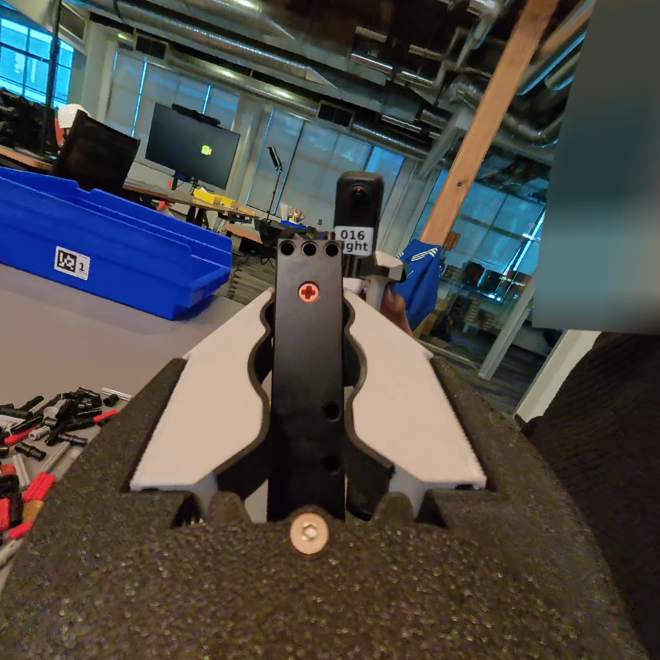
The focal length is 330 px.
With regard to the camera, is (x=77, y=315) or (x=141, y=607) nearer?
(x=141, y=607)

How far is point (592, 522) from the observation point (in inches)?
8.45

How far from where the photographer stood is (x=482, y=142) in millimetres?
2447

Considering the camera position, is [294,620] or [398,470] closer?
[294,620]

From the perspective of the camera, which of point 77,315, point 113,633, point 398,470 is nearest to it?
point 113,633

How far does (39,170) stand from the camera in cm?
167.5

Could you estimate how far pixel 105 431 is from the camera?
2.76 inches

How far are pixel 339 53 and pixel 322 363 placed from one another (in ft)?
16.61

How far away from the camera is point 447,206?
8.550 feet

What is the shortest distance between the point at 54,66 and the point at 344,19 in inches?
138.45

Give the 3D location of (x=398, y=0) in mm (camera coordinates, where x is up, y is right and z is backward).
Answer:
(3192, 645, -3162)

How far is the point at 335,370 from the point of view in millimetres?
110

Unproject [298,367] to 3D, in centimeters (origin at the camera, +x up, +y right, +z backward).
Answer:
(-1.2, -1.1, -10.9)

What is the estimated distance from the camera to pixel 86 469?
6.3cm

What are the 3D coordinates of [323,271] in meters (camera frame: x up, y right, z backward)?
(0.021, -0.003, -0.115)

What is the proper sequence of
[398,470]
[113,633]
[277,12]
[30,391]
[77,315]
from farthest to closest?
[277,12] → [77,315] → [30,391] → [398,470] → [113,633]

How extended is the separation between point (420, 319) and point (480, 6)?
6.929 feet

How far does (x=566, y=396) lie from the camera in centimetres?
28.5

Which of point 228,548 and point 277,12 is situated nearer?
point 228,548

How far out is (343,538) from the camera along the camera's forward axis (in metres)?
0.05

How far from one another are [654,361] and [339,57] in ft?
16.36

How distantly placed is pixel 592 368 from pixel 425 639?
304 mm

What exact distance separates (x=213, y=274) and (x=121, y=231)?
5.92 inches
